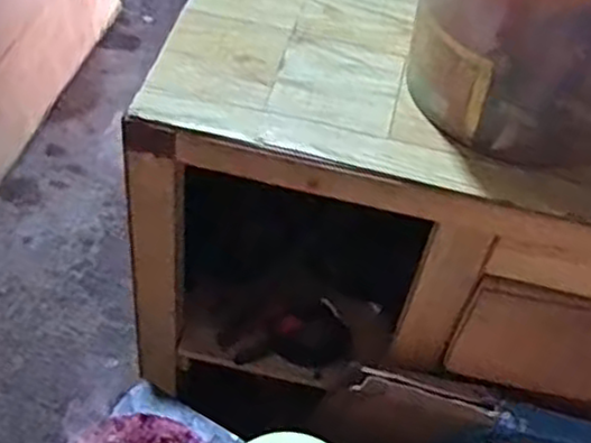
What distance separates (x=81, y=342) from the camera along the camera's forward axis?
1611 millimetres

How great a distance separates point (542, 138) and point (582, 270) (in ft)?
0.394

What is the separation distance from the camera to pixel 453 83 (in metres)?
0.678

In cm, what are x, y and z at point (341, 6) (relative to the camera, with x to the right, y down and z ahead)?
(4.5, -20.9, 82.3)

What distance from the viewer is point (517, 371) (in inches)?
31.38

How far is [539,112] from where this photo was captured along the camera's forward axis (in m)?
0.676

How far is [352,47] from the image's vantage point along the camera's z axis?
2.567ft

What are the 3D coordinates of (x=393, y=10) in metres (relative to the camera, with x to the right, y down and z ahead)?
(0.097, -0.205, 0.822)

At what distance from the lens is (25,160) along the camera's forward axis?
1.950 m

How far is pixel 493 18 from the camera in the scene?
0.625m

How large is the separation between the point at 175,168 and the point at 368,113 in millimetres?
178

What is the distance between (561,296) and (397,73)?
256 millimetres

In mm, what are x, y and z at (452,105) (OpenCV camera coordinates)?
(133, -94, 689)

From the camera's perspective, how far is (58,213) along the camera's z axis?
1.848 metres

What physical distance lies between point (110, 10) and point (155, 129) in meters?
1.731

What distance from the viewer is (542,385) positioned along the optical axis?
0.797 meters
